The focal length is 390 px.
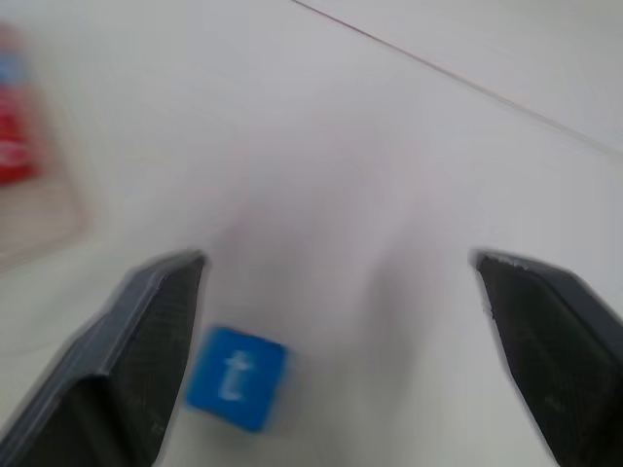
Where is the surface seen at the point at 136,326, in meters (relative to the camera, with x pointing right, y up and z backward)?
(-0.027, -0.015, -0.062)

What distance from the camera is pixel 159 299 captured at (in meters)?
0.069

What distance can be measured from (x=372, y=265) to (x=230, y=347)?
0.068 meters

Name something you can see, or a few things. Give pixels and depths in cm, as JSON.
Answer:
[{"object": "blue block", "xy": [237, 377], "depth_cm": 12.6}]

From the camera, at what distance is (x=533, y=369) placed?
7.5cm

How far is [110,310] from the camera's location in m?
0.065

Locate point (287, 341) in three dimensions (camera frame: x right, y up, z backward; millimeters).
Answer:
(-7, -41, -146)

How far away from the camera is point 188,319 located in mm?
83

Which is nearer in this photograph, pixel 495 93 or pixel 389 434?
pixel 389 434

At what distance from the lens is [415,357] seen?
0.144 m

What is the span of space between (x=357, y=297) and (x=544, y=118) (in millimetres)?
163

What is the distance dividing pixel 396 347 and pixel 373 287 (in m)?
0.026

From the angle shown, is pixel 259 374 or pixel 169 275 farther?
pixel 259 374

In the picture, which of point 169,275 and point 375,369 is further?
point 375,369

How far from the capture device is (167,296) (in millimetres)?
73

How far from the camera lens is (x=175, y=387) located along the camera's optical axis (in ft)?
0.245

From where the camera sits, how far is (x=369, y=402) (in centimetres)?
13.6
